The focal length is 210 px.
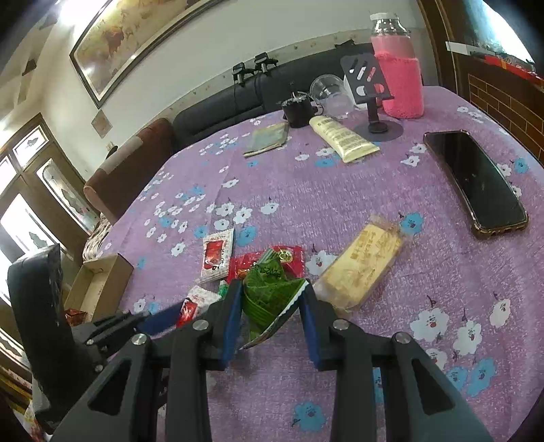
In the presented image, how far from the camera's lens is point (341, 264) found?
0.146 meters

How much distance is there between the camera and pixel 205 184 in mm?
366

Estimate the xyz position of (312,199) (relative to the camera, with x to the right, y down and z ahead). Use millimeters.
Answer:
(44, -32, 217)

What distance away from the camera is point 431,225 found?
0.446 feet

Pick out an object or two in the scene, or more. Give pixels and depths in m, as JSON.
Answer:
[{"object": "soft green snack bag", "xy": [272, 295], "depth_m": 0.112}, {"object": "tabletop", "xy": [340, 204], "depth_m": 0.196}]

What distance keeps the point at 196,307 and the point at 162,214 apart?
25.7cm

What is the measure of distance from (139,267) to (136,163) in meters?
1.367

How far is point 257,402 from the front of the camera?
10.7cm

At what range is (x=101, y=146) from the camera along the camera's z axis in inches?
72.24

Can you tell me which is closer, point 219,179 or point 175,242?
point 175,242

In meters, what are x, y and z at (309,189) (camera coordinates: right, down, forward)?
(0.044, -0.045, 0.230)

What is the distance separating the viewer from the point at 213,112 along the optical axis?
49.93 inches

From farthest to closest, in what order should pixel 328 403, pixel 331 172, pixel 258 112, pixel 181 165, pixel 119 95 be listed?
pixel 119 95 → pixel 258 112 → pixel 181 165 → pixel 331 172 → pixel 328 403

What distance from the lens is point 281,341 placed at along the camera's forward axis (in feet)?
0.440

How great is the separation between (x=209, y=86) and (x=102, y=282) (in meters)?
1.610

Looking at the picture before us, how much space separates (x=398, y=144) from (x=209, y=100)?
146.8 centimetres

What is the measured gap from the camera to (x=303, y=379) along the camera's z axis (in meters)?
0.109

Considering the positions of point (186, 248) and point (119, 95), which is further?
point (119, 95)
